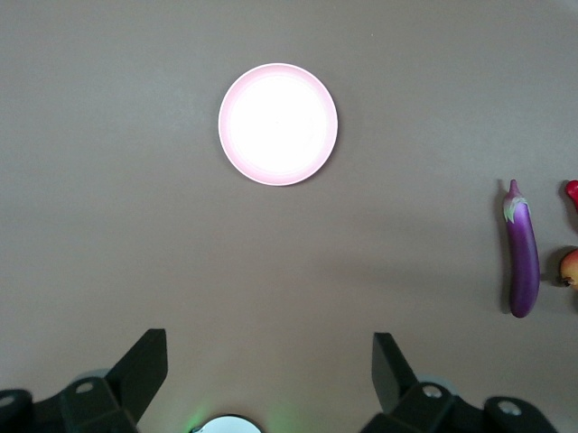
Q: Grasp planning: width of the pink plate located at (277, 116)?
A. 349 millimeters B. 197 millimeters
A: B.
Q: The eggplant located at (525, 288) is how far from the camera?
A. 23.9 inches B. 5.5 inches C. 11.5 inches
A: A.
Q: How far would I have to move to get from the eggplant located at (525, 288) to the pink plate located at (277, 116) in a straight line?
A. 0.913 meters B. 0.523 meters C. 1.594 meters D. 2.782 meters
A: B.
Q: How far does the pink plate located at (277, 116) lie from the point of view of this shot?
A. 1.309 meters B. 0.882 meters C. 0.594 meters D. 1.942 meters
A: C.
